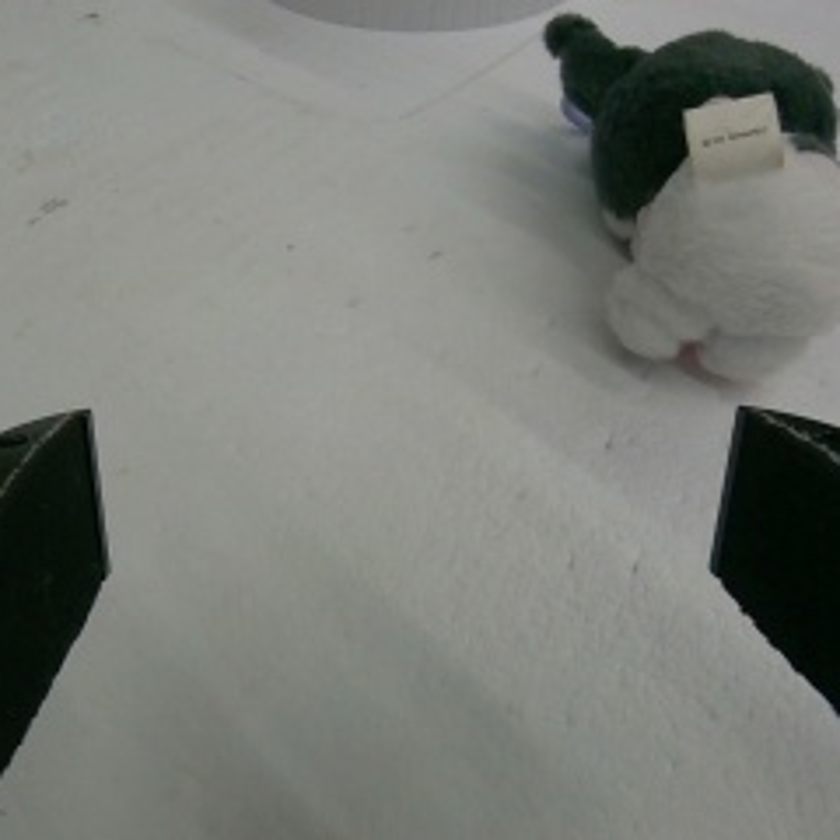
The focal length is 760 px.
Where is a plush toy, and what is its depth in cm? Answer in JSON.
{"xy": [740, 285], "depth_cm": 16.4}
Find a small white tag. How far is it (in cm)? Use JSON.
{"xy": [733, 131], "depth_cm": 16.3}
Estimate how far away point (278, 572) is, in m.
0.164
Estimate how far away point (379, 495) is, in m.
0.176
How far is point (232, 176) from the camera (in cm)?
25.7
